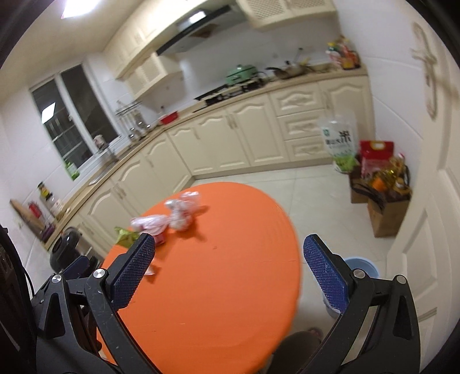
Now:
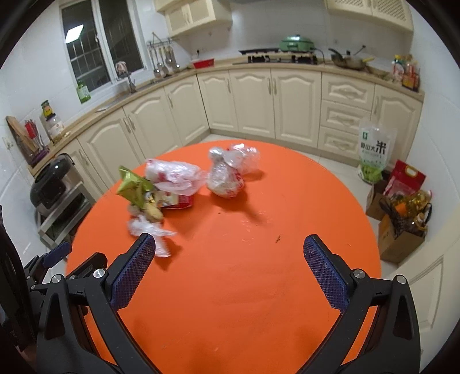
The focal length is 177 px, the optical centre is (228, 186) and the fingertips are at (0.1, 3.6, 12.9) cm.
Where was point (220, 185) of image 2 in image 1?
[175, 223]
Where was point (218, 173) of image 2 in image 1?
[172, 216]
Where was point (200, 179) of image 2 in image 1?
[165, 223]
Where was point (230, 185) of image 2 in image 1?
[181, 222]
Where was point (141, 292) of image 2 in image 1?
[137, 298]
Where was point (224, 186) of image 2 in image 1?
[178, 223]
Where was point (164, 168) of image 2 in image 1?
[142, 221]
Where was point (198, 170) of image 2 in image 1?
[164, 217]
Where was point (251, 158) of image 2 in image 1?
[193, 200]
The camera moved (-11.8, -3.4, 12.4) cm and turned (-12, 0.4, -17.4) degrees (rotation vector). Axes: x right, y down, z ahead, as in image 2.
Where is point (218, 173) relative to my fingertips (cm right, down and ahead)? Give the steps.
Match in image 1: (172, 216)
Lens distortion: small
With the camera's turn undone = (172, 216) rotated by (12, -0.4, 17.4) degrees = (170, 161)
Disparity in x = 170 - 218 = -48 px
Pixels from centre = 170 - 228 = -58 px
Depth = (focal length * move right - pixels from centre * move ahead) / disparity = (177 * (-11.8) - (-58) * 12.4) / (-48) = (-2088.6 - (-719.2)) / (-48) = -1369.4 / (-48) = 28.5 cm
Right of the camera = (x - centre x) * depth / focal length = (218 - 228) * 28.5 / 177 = -1.6 cm
Down from the camera = (y - centre y) * depth / focal length = (173 - 186) * 28.5 / 177 = -2.1 cm
Offset = (right, down, depth) - fingertips = (-1.6, -2.1, 28.5) - (0.1, 3.6, 12.9) = (-1.7, -5.7, 15.6) cm
If I closed now, would that point be between the fingertips? no
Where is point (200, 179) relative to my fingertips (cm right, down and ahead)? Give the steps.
Match in image 1: (165, 223)
Lens distortion: too large to triangulate
Depth: about 29.2 cm
Right of the camera: about -4.5 cm
Down from the camera: about -1.0 cm
Offset = (right, down, depth) - fingertips = (-4.5, -1.0, 29.2) - (0.1, 3.6, 12.9) = (-4.6, -4.6, 16.3) cm
If I closed now, would that point be between the fingertips? no
